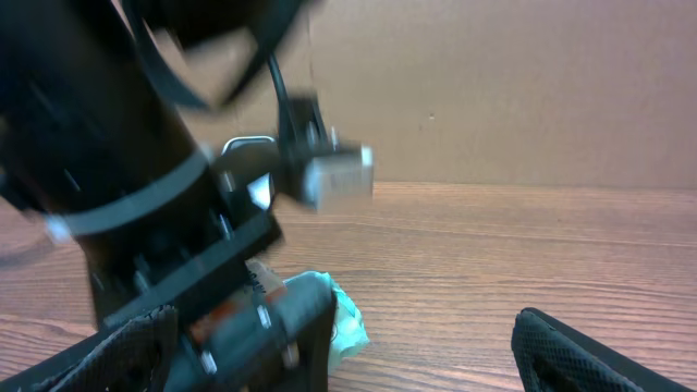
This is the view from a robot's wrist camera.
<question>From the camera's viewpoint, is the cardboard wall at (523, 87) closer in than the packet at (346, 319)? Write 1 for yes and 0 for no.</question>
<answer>0</answer>
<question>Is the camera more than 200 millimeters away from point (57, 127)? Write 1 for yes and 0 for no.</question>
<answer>0</answer>
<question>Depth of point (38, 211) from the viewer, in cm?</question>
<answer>11.4 centimeters, roughly.</answer>
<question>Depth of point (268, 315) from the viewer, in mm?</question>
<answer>It's roughly 114 millimeters from the lens.</answer>
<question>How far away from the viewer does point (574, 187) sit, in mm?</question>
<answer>It's roughly 580 millimeters from the lens.</answer>
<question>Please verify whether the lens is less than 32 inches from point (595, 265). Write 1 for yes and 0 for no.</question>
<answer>1</answer>
